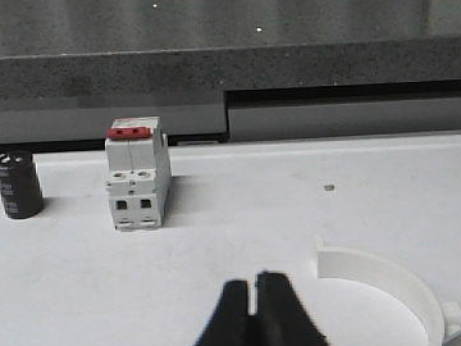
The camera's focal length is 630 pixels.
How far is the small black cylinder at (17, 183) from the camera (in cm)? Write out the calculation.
Actual span ≈ 5.2 cm
Edge pixels: (9, 153), (27, 217)
Apparent span = √((27 − 9)² + (217 − 153)²) = 66 px
Depth = focal length × actual span ÷ apparent span = 630 × 5.2 ÷ 66 = 49.6 cm
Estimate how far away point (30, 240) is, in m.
0.47
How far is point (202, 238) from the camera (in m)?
0.46
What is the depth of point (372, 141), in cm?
57.5
